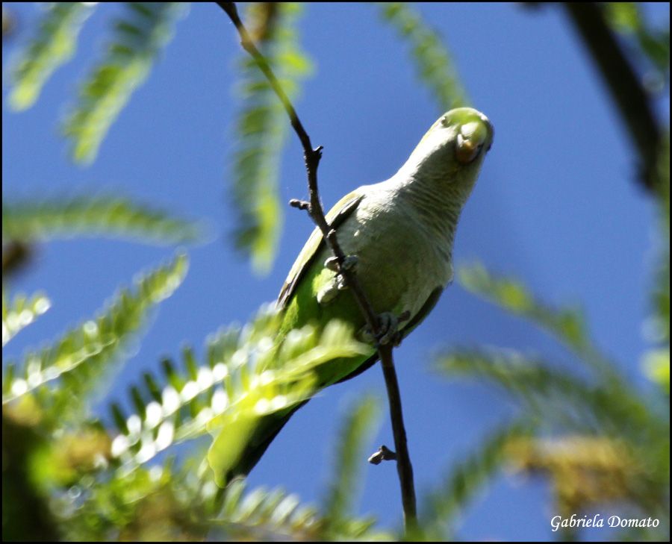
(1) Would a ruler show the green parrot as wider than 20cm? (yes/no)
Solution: no
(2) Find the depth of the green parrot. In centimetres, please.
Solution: 70.3cm
